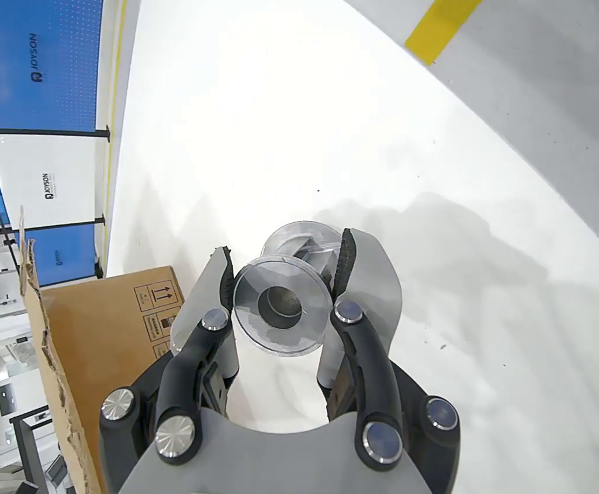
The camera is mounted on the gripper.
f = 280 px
What is the Euclidean distance between the spot at (148, 256) and the spot at (151, 16)? Use cm. Format: JSON
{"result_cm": 32.3}
What's the z-distance of the spot at (574, 456) from the camera? Use cm. Format: JSON
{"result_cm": 9.8}
Determine whether the spot at (290, 387) is positioned at a distance of less than 10 cm from the camera. Format: JSON
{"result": false}
What's the length of the vector from the spot at (574, 456) to the spot at (207, 228)? Use cm. Format: JSON
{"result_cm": 29.0}
please estimate depth for the spot at (148, 256)
Use cm. Format: JSON
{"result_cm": 44.3}
